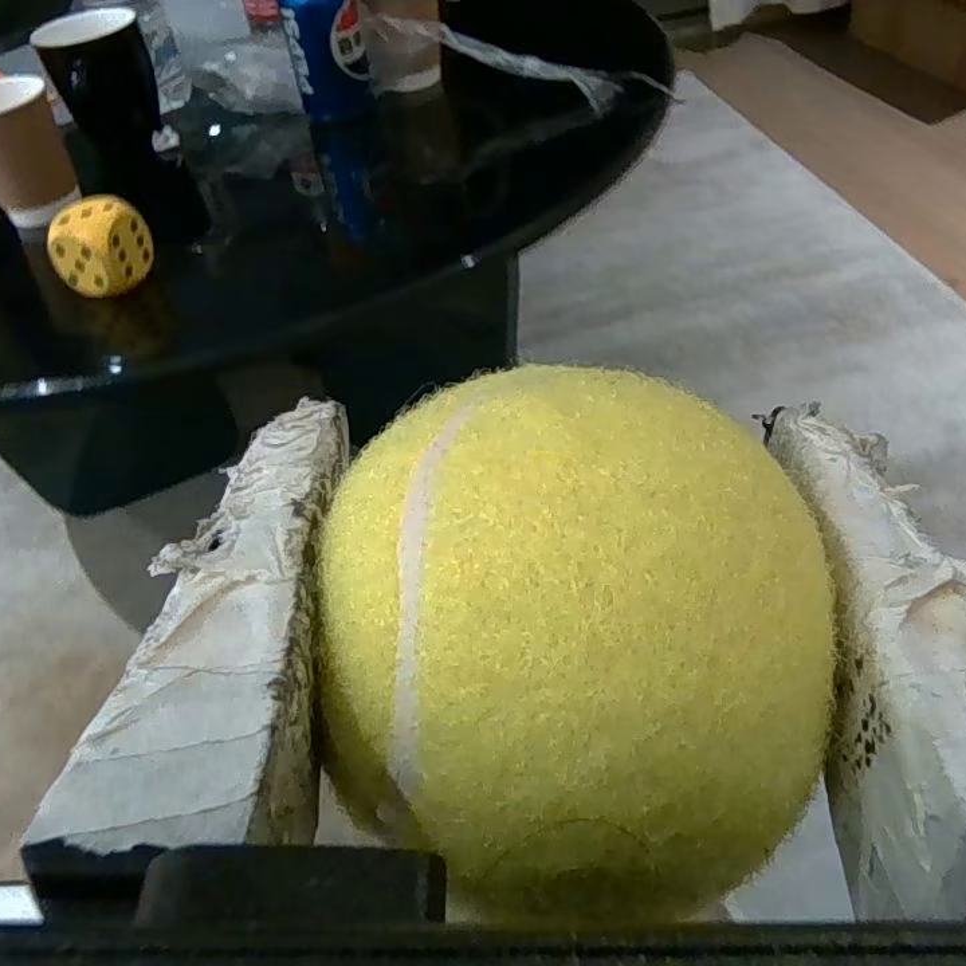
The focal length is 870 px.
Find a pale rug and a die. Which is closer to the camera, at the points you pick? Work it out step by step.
Pale rug: at (723, 283), depth ~ 125.7 cm
Die: at (97, 236), depth ~ 57.7 cm
Depths: 57.7 < 125.7
Answer: die
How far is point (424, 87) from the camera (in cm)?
81.5
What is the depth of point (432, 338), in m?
0.880
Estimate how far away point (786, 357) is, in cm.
111.9
